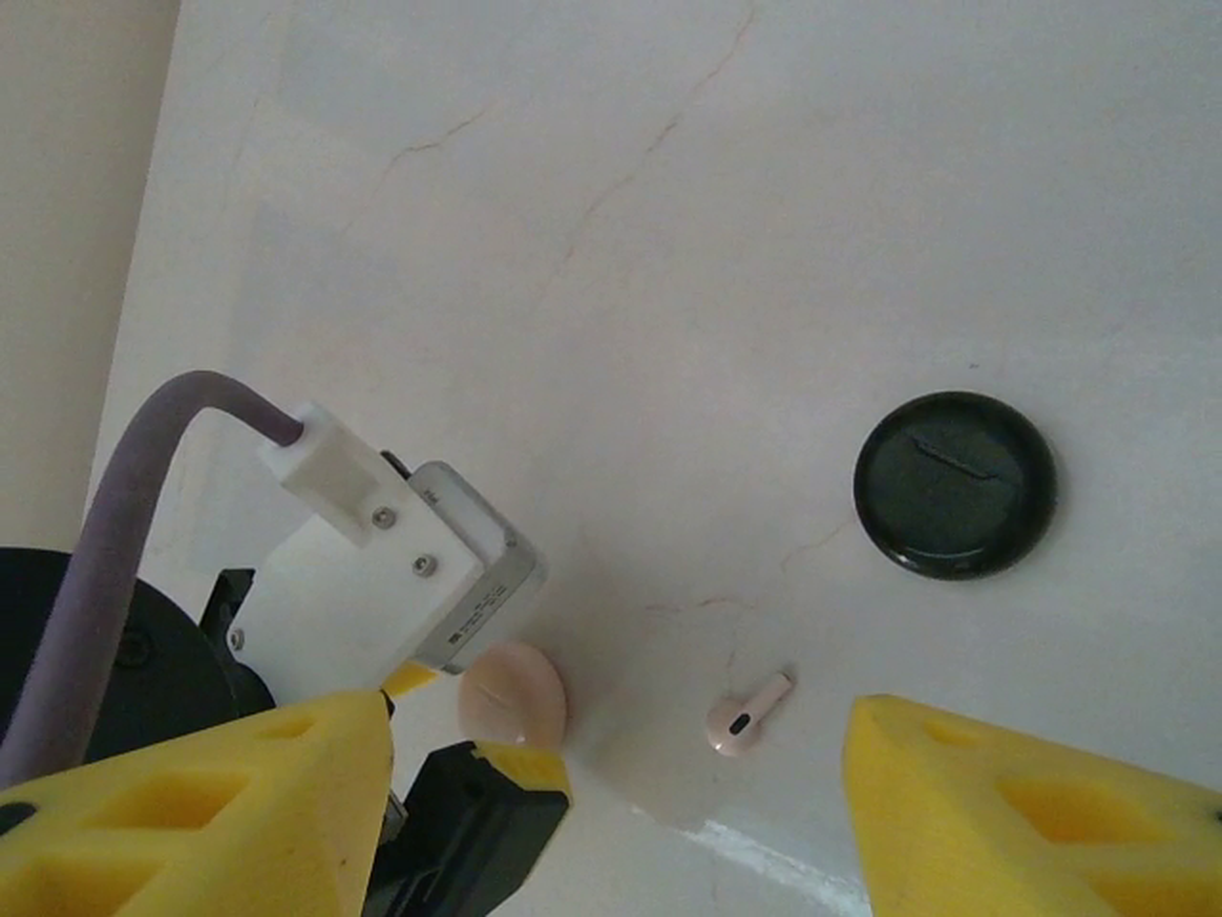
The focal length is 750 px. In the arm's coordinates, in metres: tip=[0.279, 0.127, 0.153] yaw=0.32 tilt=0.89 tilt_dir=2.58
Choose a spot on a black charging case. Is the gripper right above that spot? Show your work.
Black charging case: at (955, 484)
Going straight down, the gripper lands at: (940, 656)
Gap right in the image: about 0.013 m
Gap up in the image: about 0.044 m
Image right, in the arm's axes = (cos(yaw), sin(yaw)) = (cos(0.32), sin(0.32)) = (0.949, 0.315)
Image up, in the arm's axes = (-sin(yaw), cos(yaw)) = (-0.315, 0.949)
Move = gap right * image right + gap up * image up = 0.013 * (0.949, 0.315) + 0.044 * (-0.315, 0.949) = (-0.002, 0.046) m
Target = tip + move = (0.279, 0.127) + (-0.002, 0.046) = (0.277, 0.173) m
Length of the move = sqrt((-0.002)^2 + 0.046^2) = 0.046 m
Lined up (within 0.02 m)? 0.046 >= 0.02, so no
